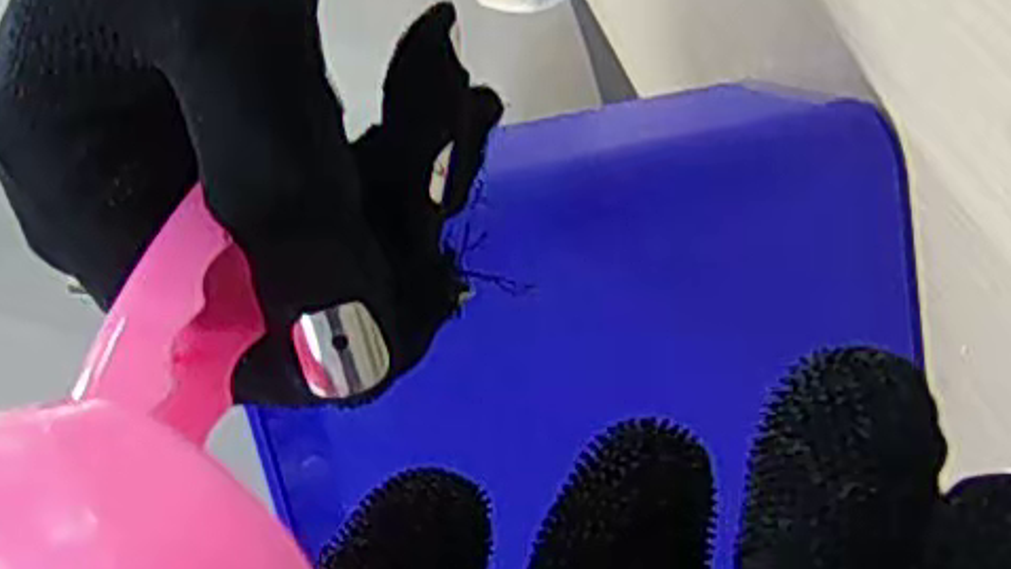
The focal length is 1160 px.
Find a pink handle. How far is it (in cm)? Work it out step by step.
Location: (182, 324)
Endpoints: (126, 288), (253, 346)
Apparent size = sqrt((253 - 126)**2 + (346 - 288)**2) = 140 px
Actual size ~ 2.4 cm
Distance = focal length * actual size / apparent size = 1160 * 2.4 / 140 = 19.9 cm
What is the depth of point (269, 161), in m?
0.185
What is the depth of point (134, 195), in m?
0.212
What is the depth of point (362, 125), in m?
0.818
